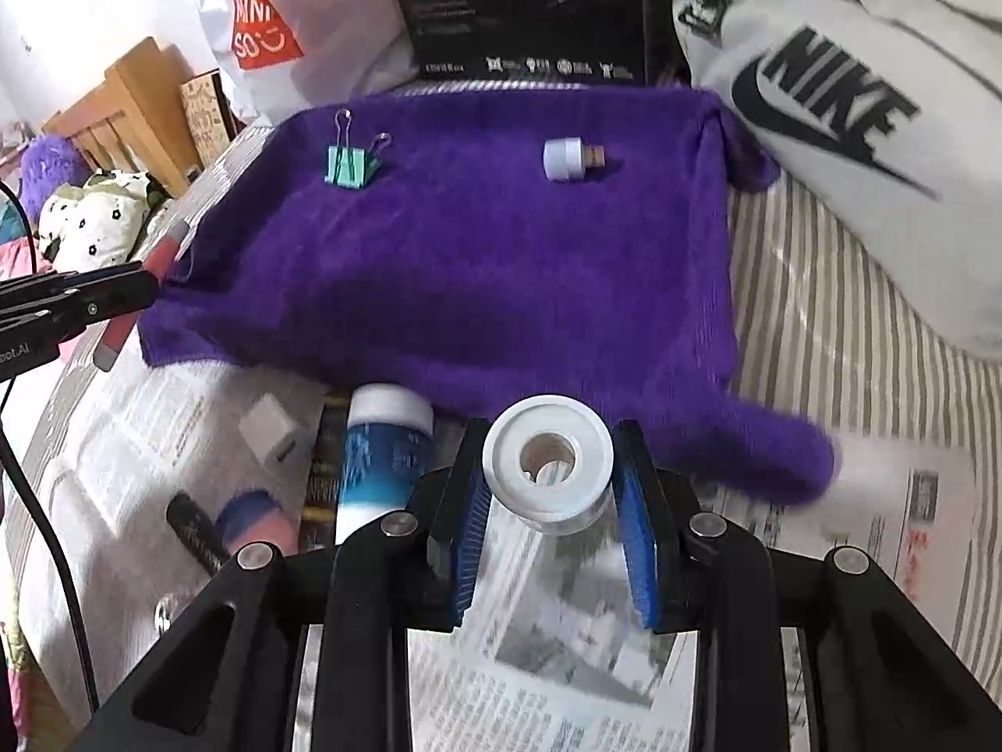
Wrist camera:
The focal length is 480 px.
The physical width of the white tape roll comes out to 2.7 centimetres.
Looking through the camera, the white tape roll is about 10.0 centimetres away.
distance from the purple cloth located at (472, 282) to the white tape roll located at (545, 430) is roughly 15.2 centimetres
